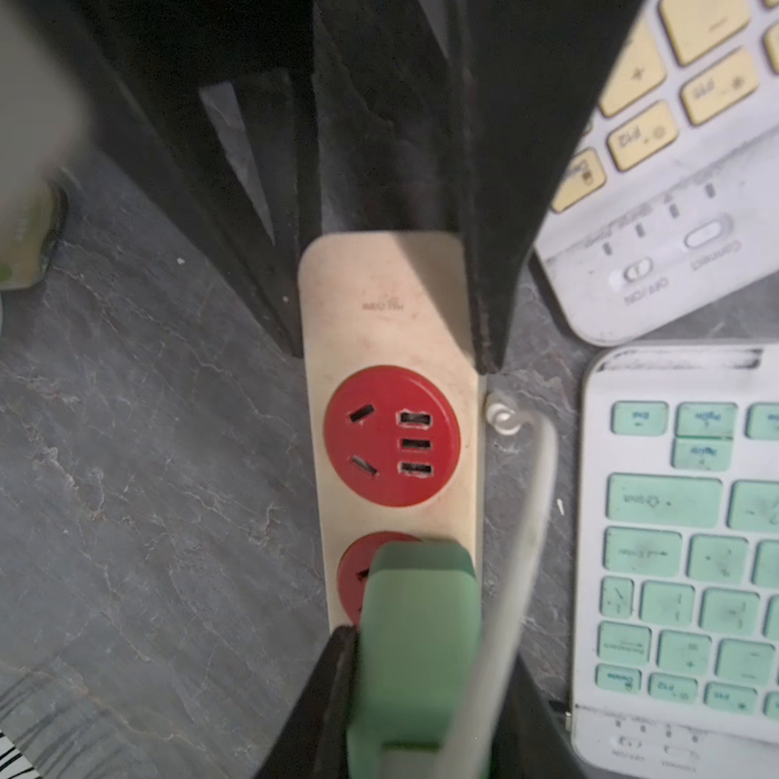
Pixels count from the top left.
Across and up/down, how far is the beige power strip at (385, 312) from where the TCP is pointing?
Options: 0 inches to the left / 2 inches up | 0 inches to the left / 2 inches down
0 inches to the left / 2 inches up
